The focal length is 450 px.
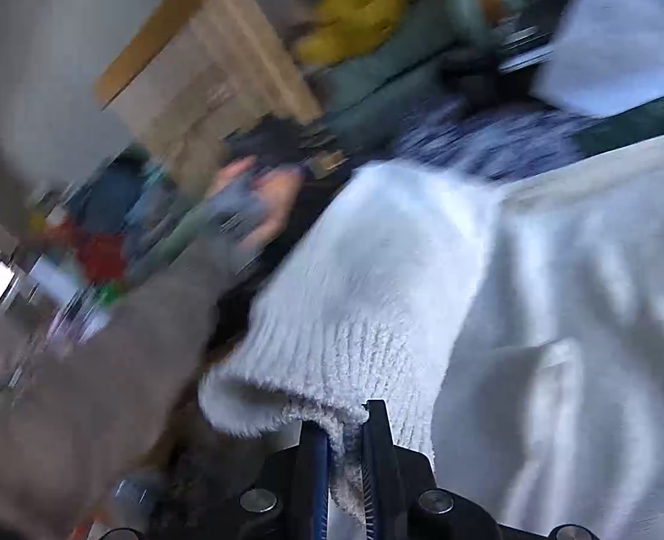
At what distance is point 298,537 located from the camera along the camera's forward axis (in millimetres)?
58

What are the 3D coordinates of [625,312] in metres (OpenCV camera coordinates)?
(0.234, 0.030, 0.300)

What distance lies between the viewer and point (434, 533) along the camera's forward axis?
59 millimetres

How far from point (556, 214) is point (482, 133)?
26.1 centimetres

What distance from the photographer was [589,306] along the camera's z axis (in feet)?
1.07

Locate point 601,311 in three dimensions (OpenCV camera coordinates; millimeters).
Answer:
(219, 31, 317)

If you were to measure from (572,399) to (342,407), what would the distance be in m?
0.26

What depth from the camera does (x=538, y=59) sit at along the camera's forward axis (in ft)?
1.77

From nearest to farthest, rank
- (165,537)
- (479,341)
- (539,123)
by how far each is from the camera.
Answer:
(165,537)
(479,341)
(539,123)

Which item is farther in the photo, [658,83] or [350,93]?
[350,93]

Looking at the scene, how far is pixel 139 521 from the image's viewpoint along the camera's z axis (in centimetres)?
89.3

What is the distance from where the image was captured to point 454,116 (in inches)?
28.51

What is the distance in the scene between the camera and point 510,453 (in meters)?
0.27

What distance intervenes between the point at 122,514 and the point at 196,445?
10.91 inches

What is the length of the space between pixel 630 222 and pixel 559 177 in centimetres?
11.0

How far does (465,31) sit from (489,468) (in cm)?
90.2

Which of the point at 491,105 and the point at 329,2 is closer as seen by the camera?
the point at 491,105

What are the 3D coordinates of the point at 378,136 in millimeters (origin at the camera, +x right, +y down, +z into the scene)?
(114, -336, 1087)

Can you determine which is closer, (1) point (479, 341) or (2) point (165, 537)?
(2) point (165, 537)

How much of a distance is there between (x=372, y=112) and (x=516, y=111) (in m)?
0.51

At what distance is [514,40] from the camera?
615mm

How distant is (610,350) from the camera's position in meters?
0.29

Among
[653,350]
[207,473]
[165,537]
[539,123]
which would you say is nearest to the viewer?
[165,537]
